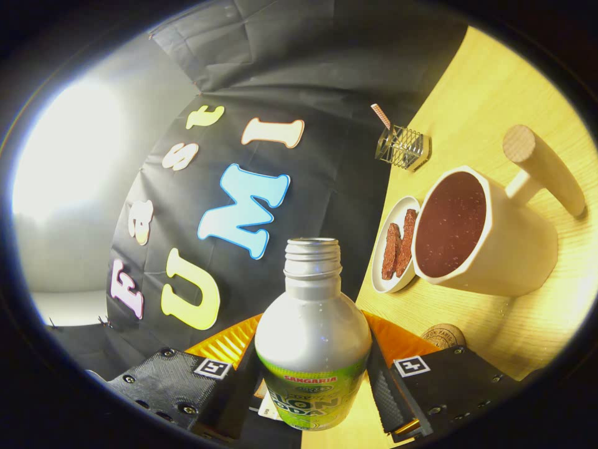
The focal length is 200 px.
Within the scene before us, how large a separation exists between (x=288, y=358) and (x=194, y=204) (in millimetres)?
821

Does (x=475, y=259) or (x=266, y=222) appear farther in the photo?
(x=266, y=222)

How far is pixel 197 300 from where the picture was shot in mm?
634

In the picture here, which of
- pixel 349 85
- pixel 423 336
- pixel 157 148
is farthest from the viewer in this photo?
pixel 157 148

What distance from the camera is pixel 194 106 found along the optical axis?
1.020 meters

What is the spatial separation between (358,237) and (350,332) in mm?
569

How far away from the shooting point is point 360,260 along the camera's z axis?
61.1 cm

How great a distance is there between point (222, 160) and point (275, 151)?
0.241 meters

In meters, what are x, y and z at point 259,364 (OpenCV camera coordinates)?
(-0.024, 0.090, 0.088)

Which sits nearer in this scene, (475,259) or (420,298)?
(475,259)

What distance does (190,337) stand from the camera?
0.597 m

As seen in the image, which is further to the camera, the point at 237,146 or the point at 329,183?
the point at 237,146

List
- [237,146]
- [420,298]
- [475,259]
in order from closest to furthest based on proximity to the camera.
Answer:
1. [475,259]
2. [420,298]
3. [237,146]

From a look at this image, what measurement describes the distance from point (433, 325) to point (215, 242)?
69.3cm

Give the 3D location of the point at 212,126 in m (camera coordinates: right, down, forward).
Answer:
(-0.468, -0.592, 0.896)

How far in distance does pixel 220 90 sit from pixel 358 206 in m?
1.119

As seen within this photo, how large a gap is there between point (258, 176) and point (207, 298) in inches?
21.26

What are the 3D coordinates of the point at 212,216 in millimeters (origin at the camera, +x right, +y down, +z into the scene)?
(-323, -38, 717)

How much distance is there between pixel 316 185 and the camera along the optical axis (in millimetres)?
694

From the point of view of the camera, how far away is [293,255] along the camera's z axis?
0.098 metres

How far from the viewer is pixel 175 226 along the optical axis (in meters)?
0.745

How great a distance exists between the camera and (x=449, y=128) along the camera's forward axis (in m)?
0.272

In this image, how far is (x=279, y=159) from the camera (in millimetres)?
750
